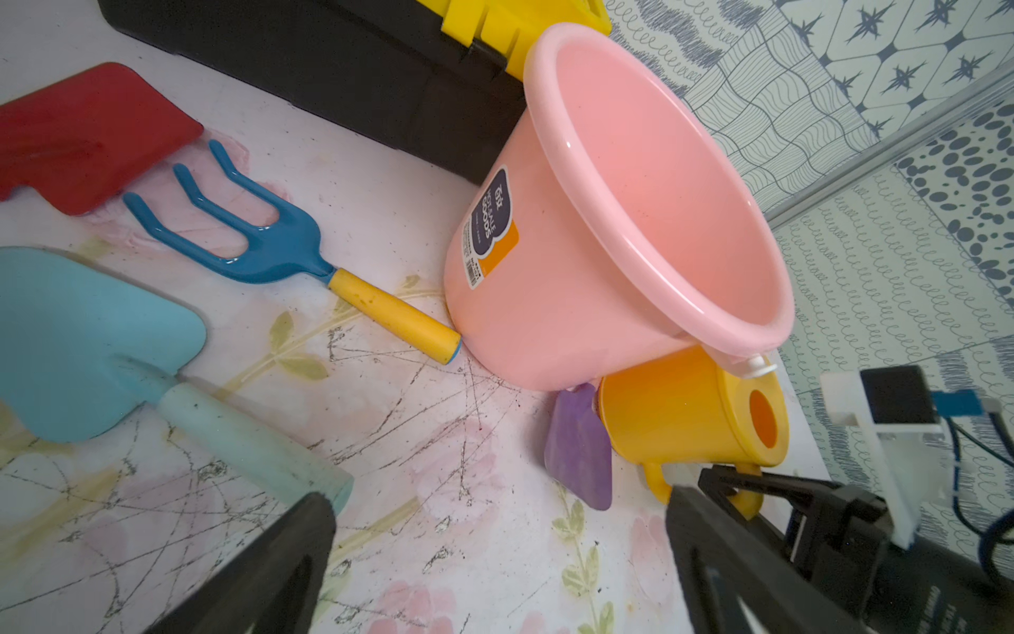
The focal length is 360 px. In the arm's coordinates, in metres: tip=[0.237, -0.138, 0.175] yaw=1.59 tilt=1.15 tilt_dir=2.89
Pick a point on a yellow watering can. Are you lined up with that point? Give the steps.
Yellow watering can: at (691, 417)
Spot straight below the gripper: (360, 542)
Gap right in the image ~ 0.207 m
Gap up in the image ~ 0.077 m
Image right, in the arm's axes = (cos(yaw), sin(yaw)) = (cos(1.59), sin(1.59)) = (-0.019, 1.000)
Image up, in the arm's axes = (-sin(yaw), cos(yaw)) = (-1.000, -0.019)
Move = gap right * image right + gap up * image up = 0.207 * (-0.019, 1.000) + 0.077 * (-1.000, -0.019) = (-0.081, 0.206) m
New position = tip + move = (0.237, -0.138) + (-0.081, 0.206) = (0.156, 0.068) m
Length of the move = sqrt((-0.081)**2 + 0.206**2) = 0.221 m
Lined up (within 0.02 m)? 0.221 >= 0.02, so no
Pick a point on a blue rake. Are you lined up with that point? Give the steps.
Blue rake: at (264, 247)
Spot straight below the gripper: (360, 542)
Gap right in the image ~ -0.101 m
Gap up in the image ~ 0.157 m
Image right, in the arm's axes = (cos(yaw), sin(yaw)) = (cos(1.59), sin(1.59)) = (-0.019, 1.000)
Image up, in the arm's axes = (-sin(yaw), cos(yaw)) = (-1.000, -0.019)
Move = gap right * image right + gap up * image up = -0.101 * (-0.019, 1.000) + 0.157 * (-1.000, -0.019) = (-0.155, -0.104) m
New position = tip + move = (0.237, -0.138) + (-0.155, -0.104) = (0.082, -0.242) m
Length of the move = sqrt((-0.155)**2 + (-0.104)**2) = 0.187 m
Lined up (within 0.02 m)? 0.187 >= 0.02, so no
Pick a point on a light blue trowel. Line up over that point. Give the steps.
Light blue trowel: at (93, 341)
Spot straight below the gripper: (360, 542)
Gap right in the image ~ -0.153 m
Gap up in the image ~ 0.078 m
Image right, in the arm's axes = (cos(yaw), sin(yaw)) = (cos(1.59), sin(1.59)) = (-0.019, 1.000)
Image up, in the arm's axes = (-sin(yaw), cos(yaw)) = (-1.000, -0.019)
Move = gap right * image right + gap up * image up = -0.153 * (-0.019, 1.000) + 0.078 * (-1.000, -0.019) = (-0.075, -0.154) m
New position = tip + move = (0.237, -0.138) + (-0.075, -0.154) = (0.162, -0.292) m
Length of the move = sqrt((-0.075)**2 + (-0.154)**2) = 0.171 m
Lined up to begin with (within 0.02 m)? 0.171 >= 0.02, so no
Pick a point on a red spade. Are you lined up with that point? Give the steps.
Red spade: at (88, 137)
Spot straight below the gripper: (360, 542)
Gap right in the image ~ -0.204 m
Gap up in the image ~ 0.187 m
Image right, in the arm's axes = (cos(yaw), sin(yaw)) = (cos(1.59), sin(1.59)) = (-0.019, 1.000)
Image up, in the arm's axes = (-sin(yaw), cos(yaw)) = (-1.000, -0.019)
Move = gap right * image right + gap up * image up = -0.204 * (-0.019, 1.000) + 0.187 * (-1.000, -0.019) = (-0.183, -0.208) m
New position = tip + move = (0.237, -0.138) + (-0.183, -0.208) = (0.054, -0.346) m
Length of the move = sqrt((-0.183)**2 + (-0.208)**2) = 0.277 m
Lined up (within 0.02 m)? 0.277 >= 0.02, so no
